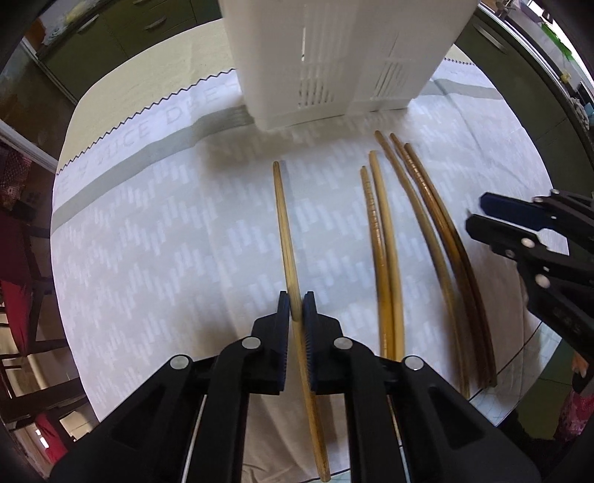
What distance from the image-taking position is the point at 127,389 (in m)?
0.114

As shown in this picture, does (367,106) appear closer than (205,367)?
No

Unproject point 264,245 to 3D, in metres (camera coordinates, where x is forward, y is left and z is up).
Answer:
(0.134, 0.018, -0.001)

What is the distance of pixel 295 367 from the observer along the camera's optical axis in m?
0.123

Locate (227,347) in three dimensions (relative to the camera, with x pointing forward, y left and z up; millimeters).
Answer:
(74, 24, -37)

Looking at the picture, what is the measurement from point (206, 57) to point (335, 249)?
0.753 ft

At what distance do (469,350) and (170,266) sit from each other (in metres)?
0.225

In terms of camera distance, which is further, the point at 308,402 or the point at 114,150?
the point at 114,150

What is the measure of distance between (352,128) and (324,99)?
35 millimetres

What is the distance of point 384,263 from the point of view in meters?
0.132

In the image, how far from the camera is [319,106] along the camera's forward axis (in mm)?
131

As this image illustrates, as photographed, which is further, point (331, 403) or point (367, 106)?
point (367, 106)

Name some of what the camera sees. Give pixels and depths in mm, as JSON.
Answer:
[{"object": "holder", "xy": [334, 56], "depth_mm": 88}, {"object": "lone chopstick", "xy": [285, 230], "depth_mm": 135}]

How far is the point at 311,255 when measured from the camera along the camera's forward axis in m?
0.134

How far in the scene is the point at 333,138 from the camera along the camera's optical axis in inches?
5.80

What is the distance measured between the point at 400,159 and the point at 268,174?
96 mm

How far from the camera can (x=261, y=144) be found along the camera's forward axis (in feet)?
0.476

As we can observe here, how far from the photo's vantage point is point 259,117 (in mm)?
129
